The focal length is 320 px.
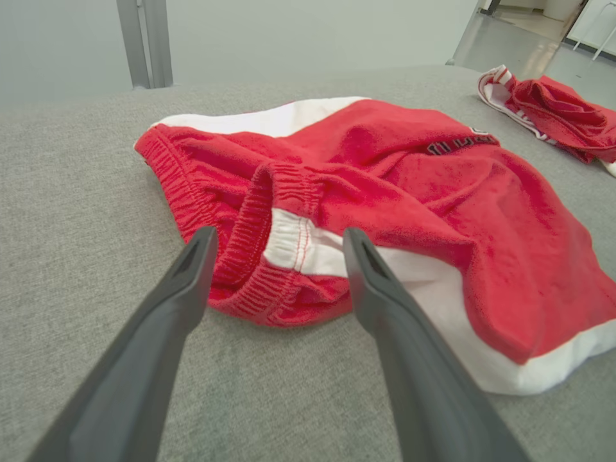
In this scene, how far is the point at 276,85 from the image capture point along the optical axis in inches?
14.19

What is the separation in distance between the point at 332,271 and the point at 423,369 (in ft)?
0.211

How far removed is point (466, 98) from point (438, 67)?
0.157m

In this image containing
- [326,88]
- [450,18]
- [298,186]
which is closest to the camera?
[298,186]

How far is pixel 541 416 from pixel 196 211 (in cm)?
19.8

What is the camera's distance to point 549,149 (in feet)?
1.201

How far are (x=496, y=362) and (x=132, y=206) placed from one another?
199mm

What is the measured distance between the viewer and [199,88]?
0.333 metres

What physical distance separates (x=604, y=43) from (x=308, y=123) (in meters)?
4.299

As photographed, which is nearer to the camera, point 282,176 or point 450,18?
point 282,176

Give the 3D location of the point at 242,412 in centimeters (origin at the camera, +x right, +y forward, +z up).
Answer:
(-2.7, 12.7, -7.4)

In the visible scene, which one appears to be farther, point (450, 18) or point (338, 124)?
point (450, 18)

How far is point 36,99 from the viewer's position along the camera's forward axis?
0.479 m

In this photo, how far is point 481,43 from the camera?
9.689 feet

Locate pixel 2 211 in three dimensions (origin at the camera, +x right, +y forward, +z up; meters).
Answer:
(-0.179, 0.159, 0.011)

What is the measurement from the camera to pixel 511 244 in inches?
6.53

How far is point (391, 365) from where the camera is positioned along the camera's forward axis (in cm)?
7.5

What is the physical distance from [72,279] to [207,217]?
75 millimetres

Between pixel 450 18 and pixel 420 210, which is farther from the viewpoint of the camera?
pixel 450 18

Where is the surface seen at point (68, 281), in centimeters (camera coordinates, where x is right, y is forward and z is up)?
(-11.8, 14.1, -2.5)

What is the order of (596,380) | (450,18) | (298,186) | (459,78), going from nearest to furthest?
(298,186)
(596,380)
(459,78)
(450,18)

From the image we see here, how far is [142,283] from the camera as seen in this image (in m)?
0.150

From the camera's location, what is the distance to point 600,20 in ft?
9.971
